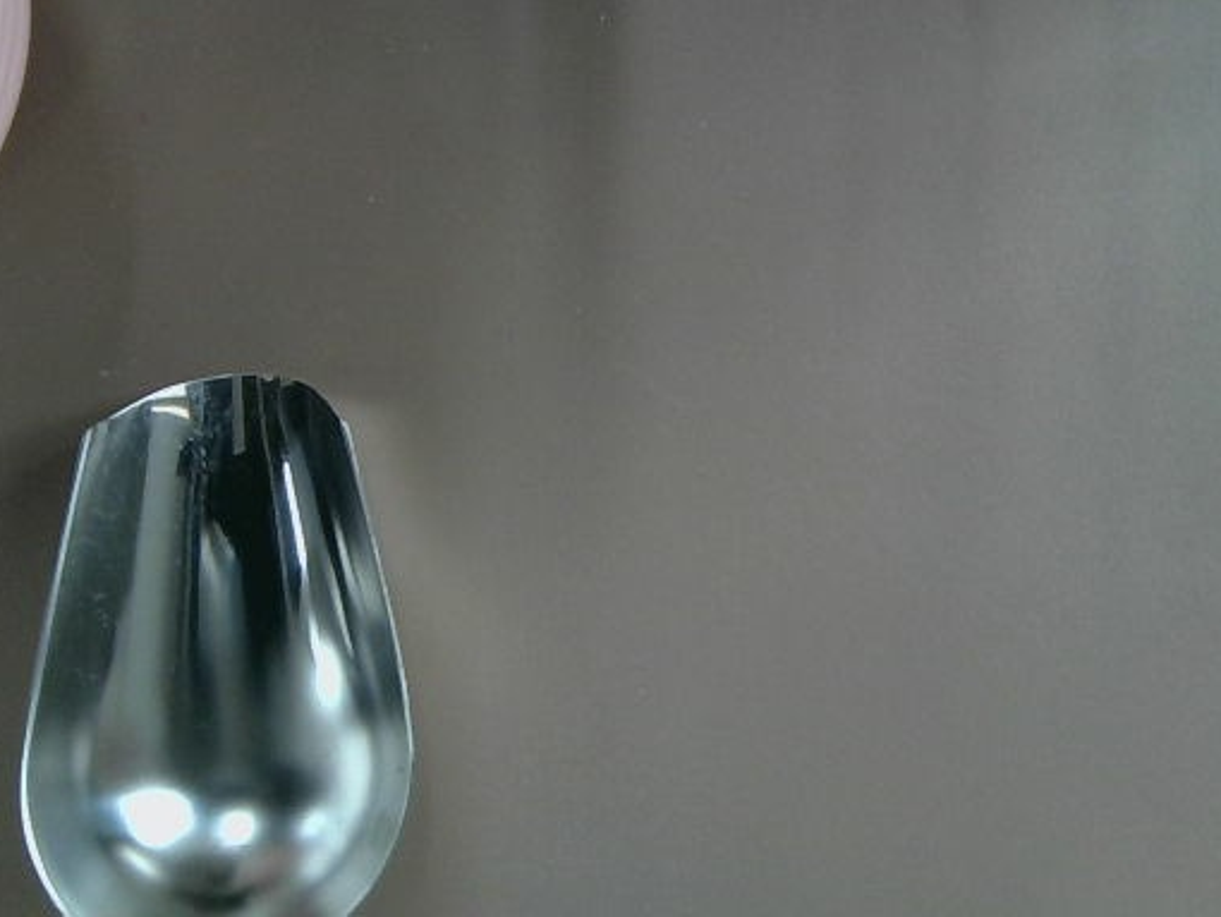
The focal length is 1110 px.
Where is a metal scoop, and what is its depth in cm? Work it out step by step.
Position in the image: (214, 657)
Edges: (39, 645), (398, 645)
Apparent size = 398 - 39 = 359 px
Real size ≈ 8.9 cm
Distance from the camera = focal length · real size / apparent size = 1110 · 8.9 / 359 = 27.5 cm
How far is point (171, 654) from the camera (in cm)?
28.6
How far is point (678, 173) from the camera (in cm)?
31.5
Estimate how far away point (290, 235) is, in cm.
31.1
